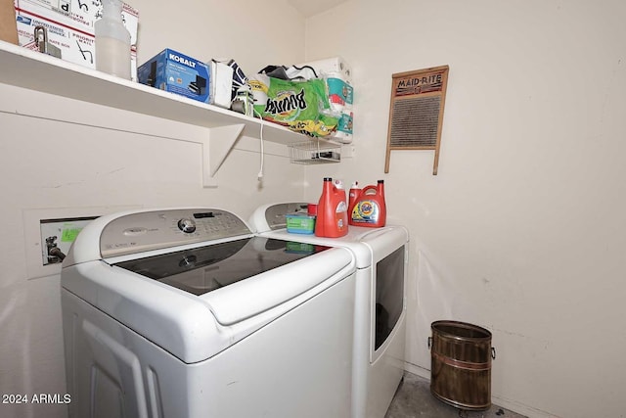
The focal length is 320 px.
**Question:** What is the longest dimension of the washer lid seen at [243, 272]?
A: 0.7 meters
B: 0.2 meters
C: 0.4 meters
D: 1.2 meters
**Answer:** A

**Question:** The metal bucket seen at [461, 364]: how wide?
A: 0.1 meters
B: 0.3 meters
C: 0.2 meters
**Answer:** B

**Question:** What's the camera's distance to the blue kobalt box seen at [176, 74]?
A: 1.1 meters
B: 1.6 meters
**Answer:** A

